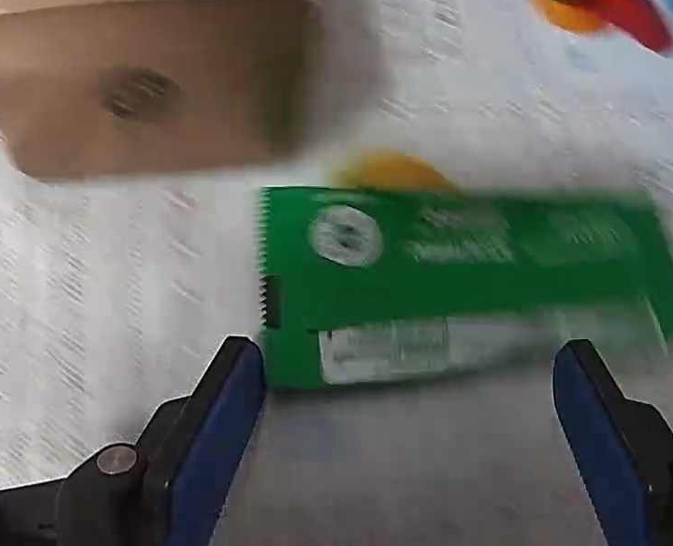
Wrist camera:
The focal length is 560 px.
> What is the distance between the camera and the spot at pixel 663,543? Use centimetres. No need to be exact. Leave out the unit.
6
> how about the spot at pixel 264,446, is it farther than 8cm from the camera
yes
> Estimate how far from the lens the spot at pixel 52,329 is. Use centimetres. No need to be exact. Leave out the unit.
12
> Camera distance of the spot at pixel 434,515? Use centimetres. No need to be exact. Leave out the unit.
12
